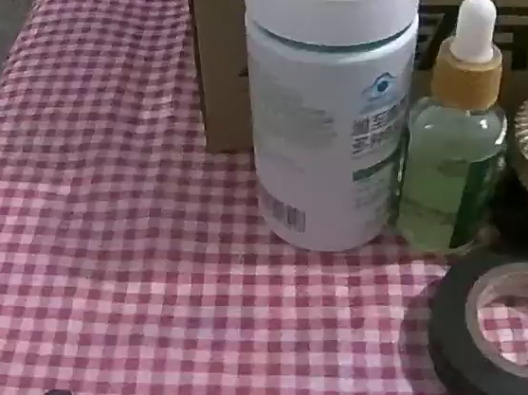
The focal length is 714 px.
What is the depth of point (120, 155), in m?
0.288
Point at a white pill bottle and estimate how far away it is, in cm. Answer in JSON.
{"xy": [328, 85], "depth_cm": 20.0}
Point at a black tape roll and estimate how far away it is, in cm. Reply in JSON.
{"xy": [524, 333], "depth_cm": 23.1}
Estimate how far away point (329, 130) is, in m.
0.213
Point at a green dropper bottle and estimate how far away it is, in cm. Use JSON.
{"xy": [451, 153], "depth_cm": 22.3}
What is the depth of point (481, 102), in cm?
21.3
